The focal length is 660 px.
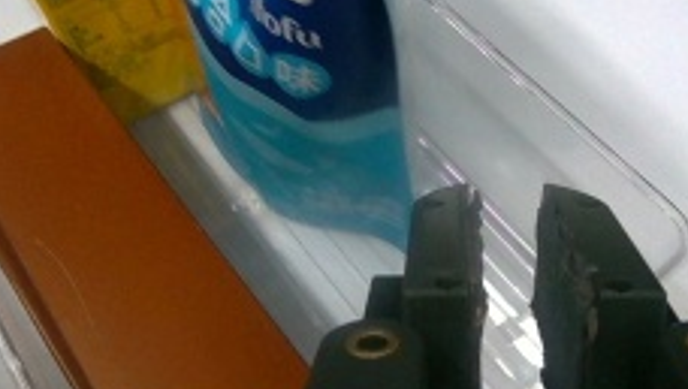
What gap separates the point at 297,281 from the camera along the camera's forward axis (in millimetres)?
248

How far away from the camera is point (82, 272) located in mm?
187

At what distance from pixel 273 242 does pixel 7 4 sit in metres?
0.180

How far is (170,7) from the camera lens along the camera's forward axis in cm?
25.0

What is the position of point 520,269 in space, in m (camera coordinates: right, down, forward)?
(0.068, 0.029, 0.245)

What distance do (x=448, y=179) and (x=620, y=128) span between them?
83mm

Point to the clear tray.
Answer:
[556,155]

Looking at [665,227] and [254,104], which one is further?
[665,227]

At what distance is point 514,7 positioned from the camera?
32.0 centimetres

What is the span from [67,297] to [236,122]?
0.070 meters

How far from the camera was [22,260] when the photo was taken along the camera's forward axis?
190 mm

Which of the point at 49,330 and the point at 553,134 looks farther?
the point at 553,134

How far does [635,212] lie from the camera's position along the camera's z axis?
256 millimetres

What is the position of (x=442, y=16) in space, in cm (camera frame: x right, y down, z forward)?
(4.8, -8.7, 31.8)

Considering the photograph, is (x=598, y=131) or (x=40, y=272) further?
(x=598, y=131)

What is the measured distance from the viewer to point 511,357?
227mm

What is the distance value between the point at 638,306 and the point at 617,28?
27.6cm

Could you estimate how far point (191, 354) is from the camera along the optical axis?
173 mm
